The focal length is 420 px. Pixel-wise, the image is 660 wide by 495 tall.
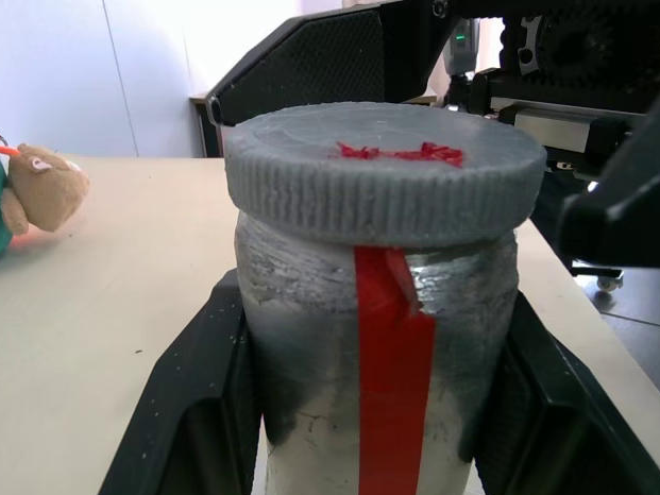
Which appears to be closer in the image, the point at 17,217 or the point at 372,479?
the point at 372,479

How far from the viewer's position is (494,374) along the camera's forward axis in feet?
0.217

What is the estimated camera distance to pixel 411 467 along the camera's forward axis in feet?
0.218

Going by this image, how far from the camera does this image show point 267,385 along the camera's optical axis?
6.9 cm

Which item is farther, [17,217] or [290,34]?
[17,217]

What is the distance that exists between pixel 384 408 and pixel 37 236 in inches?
21.21

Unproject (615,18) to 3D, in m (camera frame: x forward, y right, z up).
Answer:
(0.096, 0.066, 0.053)

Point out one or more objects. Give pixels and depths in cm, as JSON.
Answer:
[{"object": "jar", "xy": [379, 343], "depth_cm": 5.7}]

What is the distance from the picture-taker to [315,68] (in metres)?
0.095

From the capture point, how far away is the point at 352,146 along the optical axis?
6.0 cm

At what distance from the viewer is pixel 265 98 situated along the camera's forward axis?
95mm

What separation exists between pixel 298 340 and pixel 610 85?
97 millimetres

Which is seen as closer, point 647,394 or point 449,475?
point 449,475

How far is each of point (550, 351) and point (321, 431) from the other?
37 millimetres

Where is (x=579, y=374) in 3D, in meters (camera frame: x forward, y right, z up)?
(0.060, 0.036, -0.018)

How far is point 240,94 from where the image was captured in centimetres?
9.2

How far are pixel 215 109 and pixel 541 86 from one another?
0.278ft

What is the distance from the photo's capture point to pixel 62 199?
41.7cm
